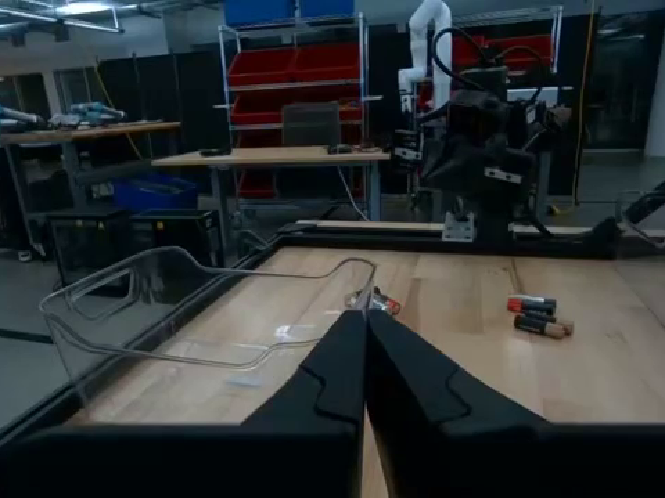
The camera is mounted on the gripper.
### Find the depth of the point at (168, 177). (in m) Number only.
3.63

### Between the point at (305, 282) and the point at (608, 97), which is at greater depth?
point at (608, 97)

### Could you tell me how far apart the point at (305, 282) and the point at (657, 49) really are? (in m) Number only.
5.24

### Between the point at (608, 97) and the point at (168, 177), what's the distance? (in m) Number only.
4.30

### Between the point at (40, 209) and the point at (230, 202), how far is it? (in m) Number only.
1.44

### The point at (40, 209) is less than 1 meter from camera, true?
No.

